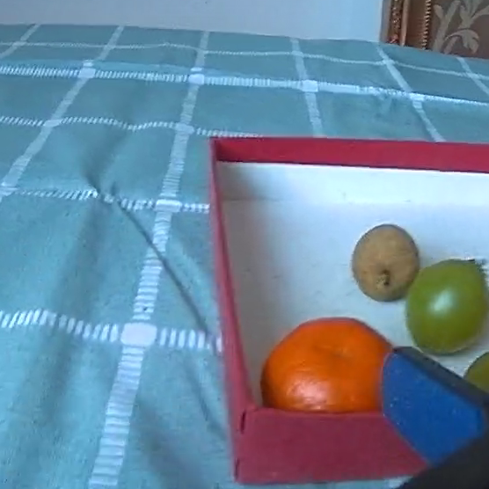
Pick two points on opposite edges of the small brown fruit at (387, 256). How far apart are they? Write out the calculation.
Real size ≈ 3.2 cm
Opposite edges: (367, 296), (402, 229)
Size in pixels = √((402 − 367)² + (296 − 229)²) = 76 px
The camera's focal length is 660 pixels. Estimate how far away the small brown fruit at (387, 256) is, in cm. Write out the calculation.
Distance from the camera = focal length × real size / size in pixels = 660 × 3.2 / 76 = 27.8 cm
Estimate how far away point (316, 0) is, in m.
0.883
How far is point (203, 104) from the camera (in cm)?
47.9
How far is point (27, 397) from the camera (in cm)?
21.4
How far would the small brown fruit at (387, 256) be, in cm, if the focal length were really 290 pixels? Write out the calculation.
Distance from the camera = focal length × real size / size in pixels = 290 × 3.2 / 76 = 12.2 cm
